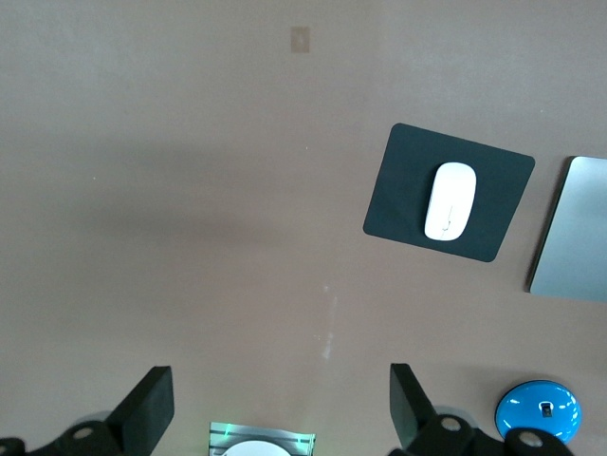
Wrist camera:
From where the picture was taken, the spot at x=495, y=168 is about 51.0 cm away.
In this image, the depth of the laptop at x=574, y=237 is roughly 53.4 cm.
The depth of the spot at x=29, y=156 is 52.0 cm.
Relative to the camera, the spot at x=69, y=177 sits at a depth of 52.9 cm.
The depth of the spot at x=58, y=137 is 51.1 cm.
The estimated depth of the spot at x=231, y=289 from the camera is 58.0 cm.
